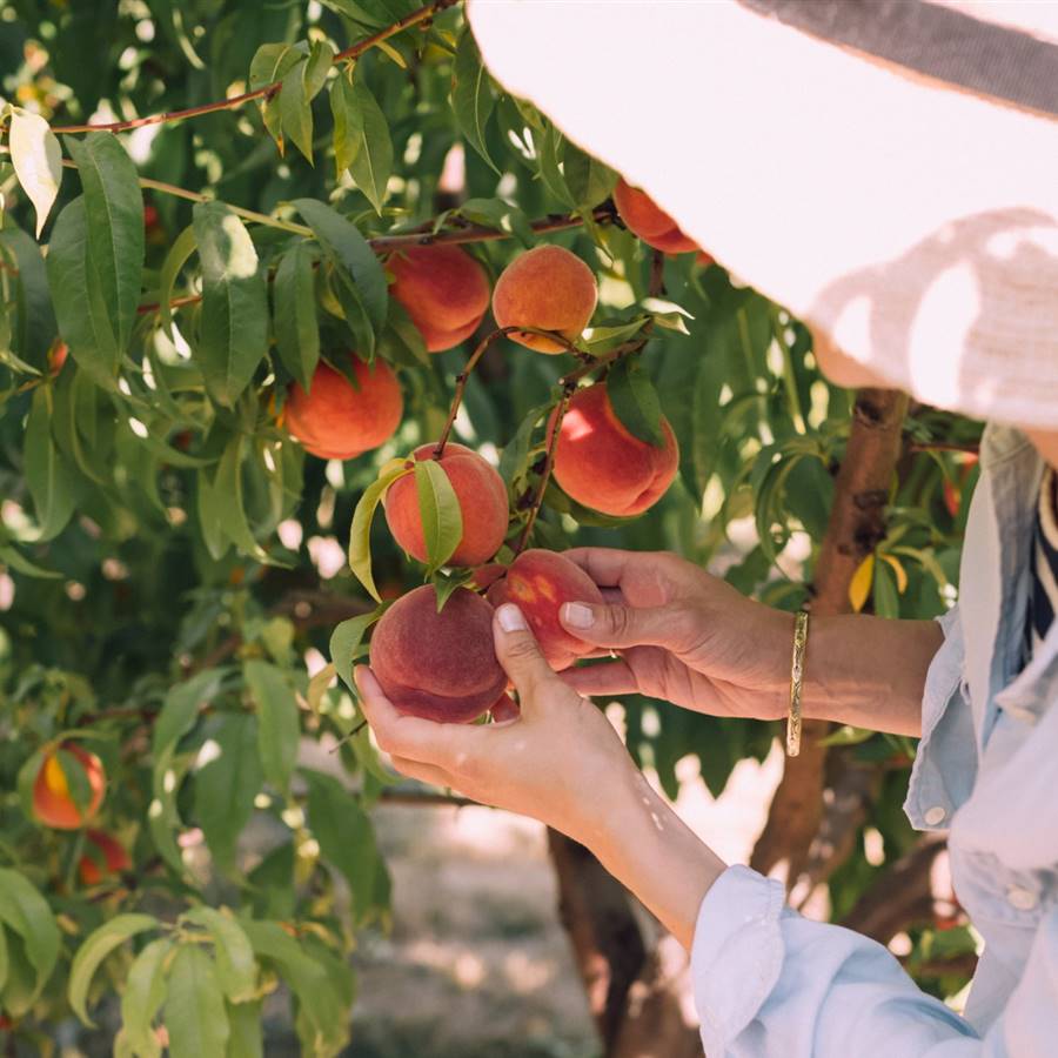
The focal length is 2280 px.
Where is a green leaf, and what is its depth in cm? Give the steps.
Location: (113, 226)
Opposite edges: (99, 132), (127, 346)
Size in the image = sqrt((127 - 99)**2 + (346 - 132)**2) = 216 px
Physical size ~ 10.6 cm
Depth = focal length * physical size / size in the image = 2280 * 10.6 / 216 = 111.9 cm
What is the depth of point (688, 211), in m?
0.90
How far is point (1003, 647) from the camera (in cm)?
97.6
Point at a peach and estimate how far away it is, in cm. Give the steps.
Location: (439, 656)
Opposite edges: (397, 600), (480, 715)
Size in the image = sqrt((480 - 397)**2 + (715 - 600)**2) = 142 px
Physical size ~ 6.7 cm
Depth = focal length * physical size / size in the image = 2280 * 6.7 / 142 = 107.6 cm
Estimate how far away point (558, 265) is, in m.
1.20
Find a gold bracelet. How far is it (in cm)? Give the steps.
Location: (796, 683)
Opposite edges: (791, 756), (802, 610)
Size in the image = sqrt((802 - 791)**2 + (756 - 610)**2) = 146 px
Physical size ~ 7.6 cm
Depth = focal length * physical size / size in the image = 2280 * 7.6 / 146 = 118.7 cm
